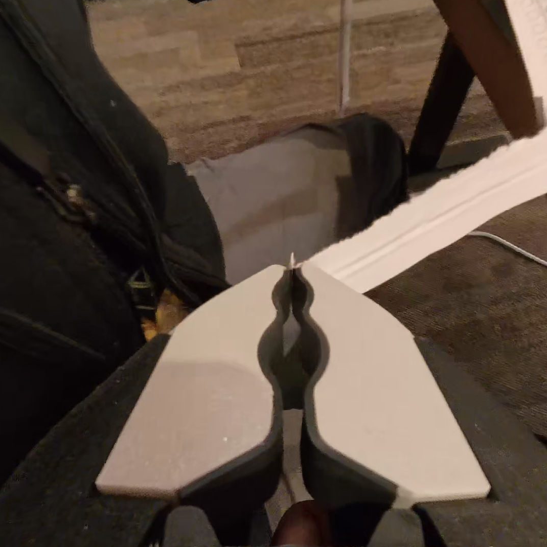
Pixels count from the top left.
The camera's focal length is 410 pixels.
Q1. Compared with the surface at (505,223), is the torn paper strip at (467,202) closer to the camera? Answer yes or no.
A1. yes

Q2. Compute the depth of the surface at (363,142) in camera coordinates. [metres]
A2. Estimated at 0.464m.

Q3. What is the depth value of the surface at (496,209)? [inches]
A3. About 6.2in from the camera.

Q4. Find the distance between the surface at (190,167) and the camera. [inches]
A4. Close to 18.3in.

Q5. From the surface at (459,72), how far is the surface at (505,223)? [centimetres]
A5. It comes to 46.0cm.

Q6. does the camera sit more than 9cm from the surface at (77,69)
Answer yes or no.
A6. yes

